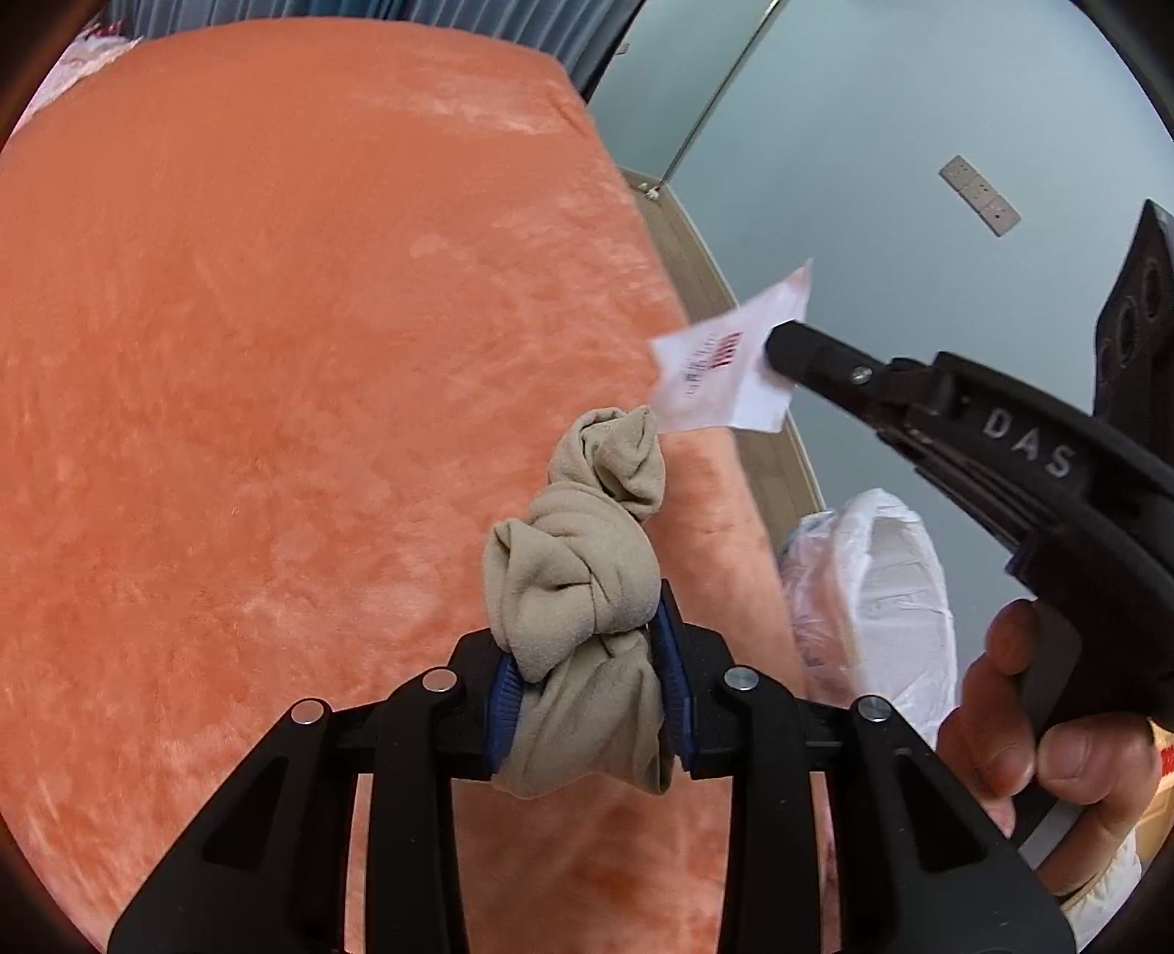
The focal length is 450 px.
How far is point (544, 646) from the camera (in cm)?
9.0
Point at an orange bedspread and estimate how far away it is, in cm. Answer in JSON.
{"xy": [293, 366], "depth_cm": 20.2}
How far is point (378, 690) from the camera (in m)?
0.16
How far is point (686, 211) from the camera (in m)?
1.62
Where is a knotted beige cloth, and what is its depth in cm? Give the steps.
Location: (579, 557)
Opposite edges: (485, 605), (659, 601)
Size in the image = sqrt((659 - 485)^2 + (605 - 601)^2) = 174 px
True size ≈ 4.1 cm
Depth = focal length * true size / size in the image = 450 * 4.1 / 174 = 10.6 cm
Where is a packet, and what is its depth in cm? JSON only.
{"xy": [715, 374], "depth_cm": 16.2}
